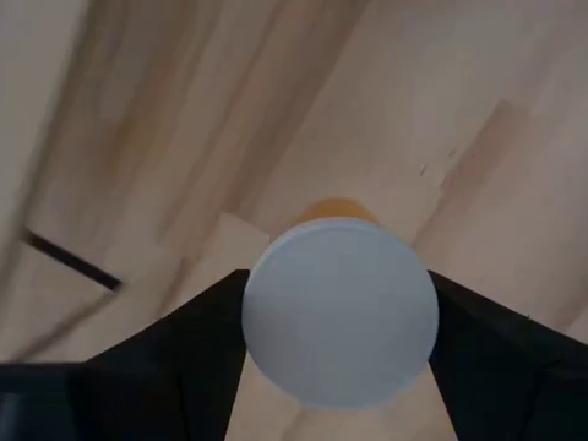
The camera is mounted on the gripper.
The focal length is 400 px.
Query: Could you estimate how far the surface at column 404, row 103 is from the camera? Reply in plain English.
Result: From the lens, the surface at column 404, row 103 is about 27 centimetres away.
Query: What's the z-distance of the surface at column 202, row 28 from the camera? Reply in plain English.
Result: From where the picture was taken, the surface at column 202, row 28 is about 27 centimetres away.
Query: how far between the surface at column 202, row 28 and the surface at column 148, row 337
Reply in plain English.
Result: distance from the surface at column 202, row 28 to the surface at column 148, row 337 is roughly 26 centimetres
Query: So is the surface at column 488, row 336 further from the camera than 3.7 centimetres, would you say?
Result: yes
